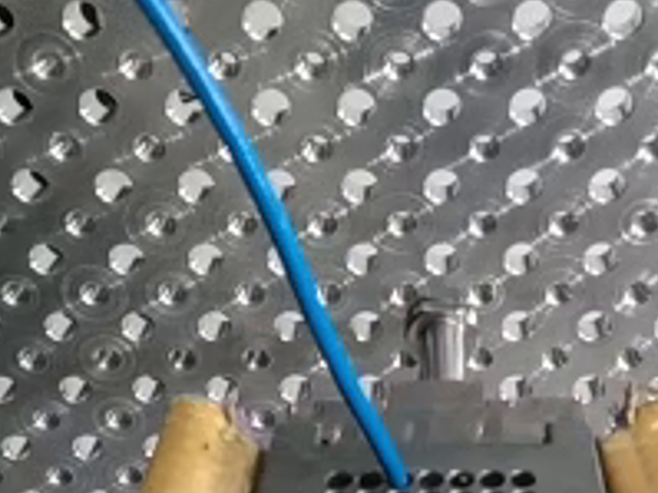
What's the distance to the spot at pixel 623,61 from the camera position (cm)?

Approx. 22.6 cm

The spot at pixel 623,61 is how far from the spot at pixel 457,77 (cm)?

Approx. 3.8 cm

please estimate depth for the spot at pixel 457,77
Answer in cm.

Approx. 23.2 cm

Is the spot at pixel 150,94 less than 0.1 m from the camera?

No

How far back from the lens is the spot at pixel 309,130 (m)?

Approx. 0.241 m

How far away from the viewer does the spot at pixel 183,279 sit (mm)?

Approx. 262 mm

